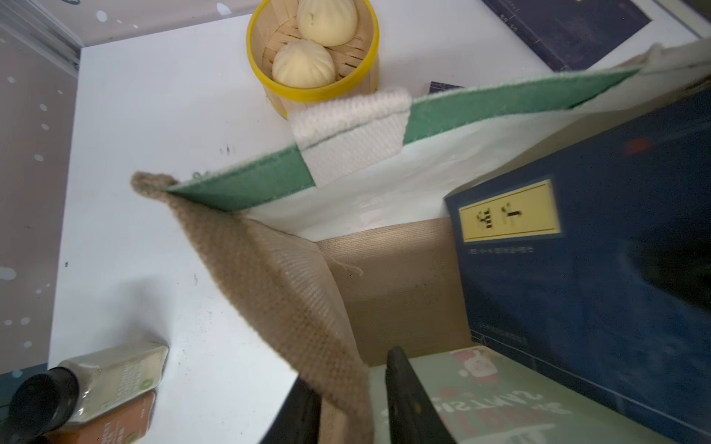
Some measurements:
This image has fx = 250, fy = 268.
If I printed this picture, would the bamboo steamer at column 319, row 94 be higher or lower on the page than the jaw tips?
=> The bamboo steamer at column 319, row 94 is higher in the picture.
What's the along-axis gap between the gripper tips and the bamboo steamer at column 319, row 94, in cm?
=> Only counting the approach direction, the bamboo steamer at column 319, row 94 is forward of the fingertip plane by 25.4 centimeters.
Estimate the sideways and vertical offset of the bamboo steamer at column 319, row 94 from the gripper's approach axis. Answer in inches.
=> The sideways and vertical offset from the gripper's axis to the bamboo steamer at column 319, row 94 is 1.5 inches to the left and 3.0 inches up.
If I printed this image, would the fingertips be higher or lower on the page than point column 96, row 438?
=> In the image, the fingertips appear higher than point column 96, row 438.
